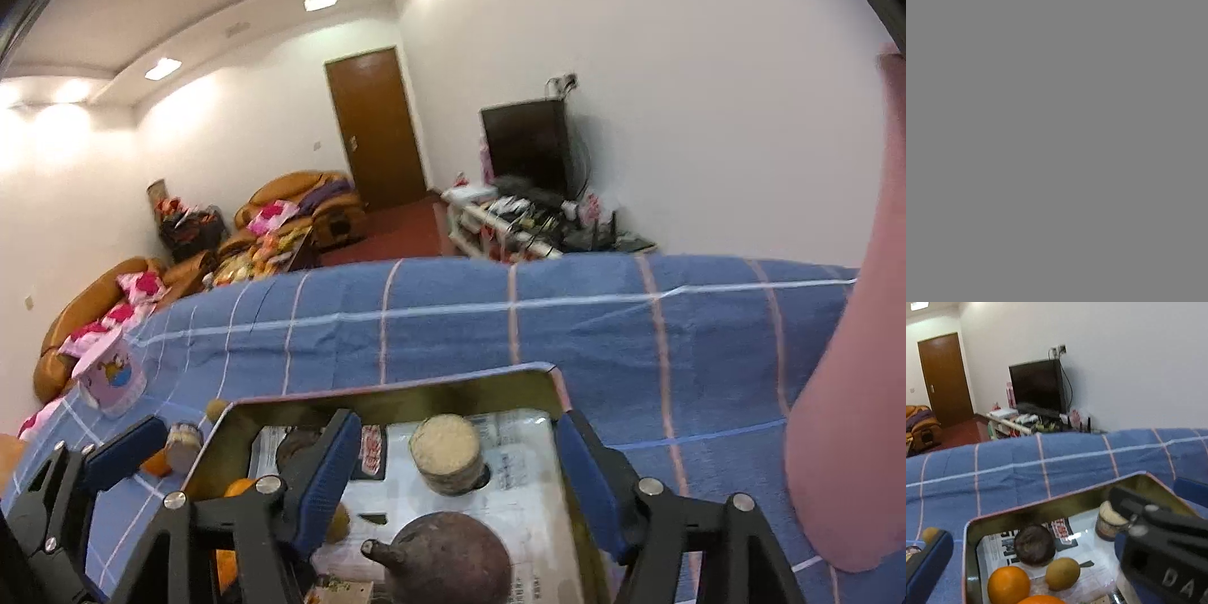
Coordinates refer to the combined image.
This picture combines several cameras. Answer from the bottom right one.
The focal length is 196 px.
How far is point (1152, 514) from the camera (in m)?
0.072
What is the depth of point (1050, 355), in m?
1.418
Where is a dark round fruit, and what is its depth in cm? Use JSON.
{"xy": [1036, 545], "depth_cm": 16.4}
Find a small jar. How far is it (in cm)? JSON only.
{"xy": [1109, 522], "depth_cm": 16.8}
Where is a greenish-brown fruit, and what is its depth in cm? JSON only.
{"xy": [1063, 573], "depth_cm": 13.9}
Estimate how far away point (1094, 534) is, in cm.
19.1
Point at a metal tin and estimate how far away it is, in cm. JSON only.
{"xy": [972, 545], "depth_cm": 16.4}
